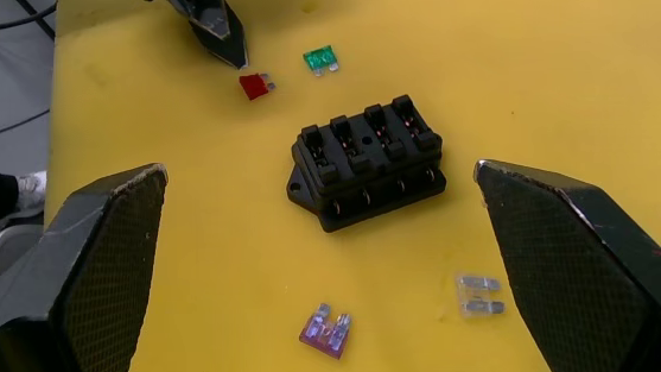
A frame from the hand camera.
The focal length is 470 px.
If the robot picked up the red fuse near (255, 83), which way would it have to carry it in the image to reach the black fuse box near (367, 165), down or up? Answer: down
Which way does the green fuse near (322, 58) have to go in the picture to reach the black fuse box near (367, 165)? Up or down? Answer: down
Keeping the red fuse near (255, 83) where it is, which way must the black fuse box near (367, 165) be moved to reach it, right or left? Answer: left
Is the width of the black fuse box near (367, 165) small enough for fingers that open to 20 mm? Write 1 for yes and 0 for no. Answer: 0
